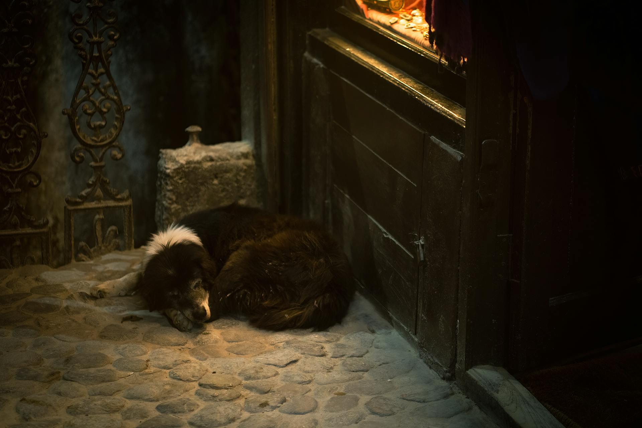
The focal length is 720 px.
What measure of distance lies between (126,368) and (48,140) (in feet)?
7.50

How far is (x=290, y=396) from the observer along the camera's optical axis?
3.76m

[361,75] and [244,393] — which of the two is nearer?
[244,393]

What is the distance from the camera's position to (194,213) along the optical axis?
17.1 feet

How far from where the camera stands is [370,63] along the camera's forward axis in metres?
4.60

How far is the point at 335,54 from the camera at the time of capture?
5.06 m

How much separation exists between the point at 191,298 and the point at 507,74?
2.33 m

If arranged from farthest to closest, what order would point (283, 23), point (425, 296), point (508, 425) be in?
point (283, 23) → point (425, 296) → point (508, 425)

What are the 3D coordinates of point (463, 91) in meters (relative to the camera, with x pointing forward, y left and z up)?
(3.81, -0.75, 0.65)

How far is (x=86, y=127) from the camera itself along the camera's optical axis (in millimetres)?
5566

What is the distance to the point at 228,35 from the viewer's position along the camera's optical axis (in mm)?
5797

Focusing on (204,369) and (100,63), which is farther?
(100,63)

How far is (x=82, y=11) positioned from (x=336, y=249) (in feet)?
8.55

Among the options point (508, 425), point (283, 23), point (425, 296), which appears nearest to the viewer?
point (508, 425)

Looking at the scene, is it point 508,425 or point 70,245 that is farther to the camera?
point 70,245

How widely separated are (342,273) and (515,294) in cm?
126

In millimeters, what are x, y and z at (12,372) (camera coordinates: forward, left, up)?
(3896, 1665, -856)

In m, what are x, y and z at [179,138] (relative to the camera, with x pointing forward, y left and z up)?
(5.80, 1.14, 0.61)

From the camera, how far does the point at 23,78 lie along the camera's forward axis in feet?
16.9

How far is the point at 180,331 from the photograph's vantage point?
14.7 feet

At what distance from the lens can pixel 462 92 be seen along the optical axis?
382cm

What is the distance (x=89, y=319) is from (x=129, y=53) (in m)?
2.11

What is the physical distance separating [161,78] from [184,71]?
19 cm
